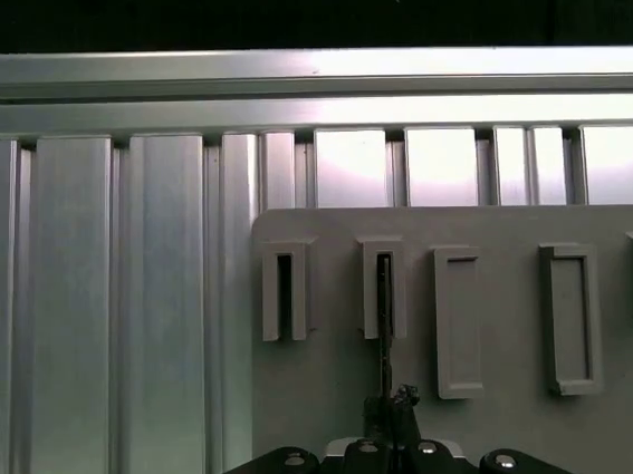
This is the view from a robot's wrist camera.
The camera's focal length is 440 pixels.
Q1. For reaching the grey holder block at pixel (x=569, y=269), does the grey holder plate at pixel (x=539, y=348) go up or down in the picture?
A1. up

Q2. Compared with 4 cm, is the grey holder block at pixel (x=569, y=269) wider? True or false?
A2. false

